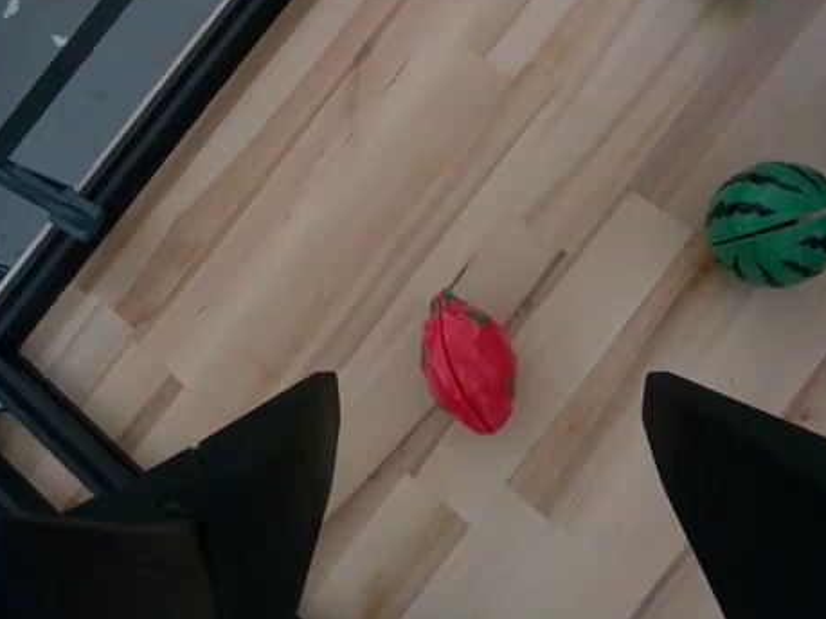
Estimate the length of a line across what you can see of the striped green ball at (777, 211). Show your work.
Actual size: about 6.0 cm
Opposite edges: (777, 162), (777, 287)
Size in the image = 287 - 162 = 125 px
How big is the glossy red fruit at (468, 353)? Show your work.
Actual size: about 6.0 cm
Opposite edges: (464, 422), (472, 306)
Size in the image = sqrt((472 - 464)^2 + (422 - 306)^2) = 116 px
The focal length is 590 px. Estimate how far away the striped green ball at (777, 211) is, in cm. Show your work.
Distance = focal length * actual size / size in the image = 590 * 6.0 / 125 = 28.3 cm
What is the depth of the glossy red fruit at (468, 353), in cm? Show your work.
Distance = focal length * actual size / size in the image = 590 * 6.0 / 116 = 30.5 cm
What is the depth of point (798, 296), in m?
0.317
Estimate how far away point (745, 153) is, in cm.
33.0
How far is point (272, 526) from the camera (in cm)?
7.4
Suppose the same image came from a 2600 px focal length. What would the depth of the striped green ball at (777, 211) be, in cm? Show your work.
Distance = focal length * actual size / size in the image = 2600 * 6.0 / 125 = 124.8 cm
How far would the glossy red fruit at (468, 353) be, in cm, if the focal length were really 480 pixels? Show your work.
Distance = focal length * actual size / size in the image = 480 * 6.0 / 116 = 24.8 cm
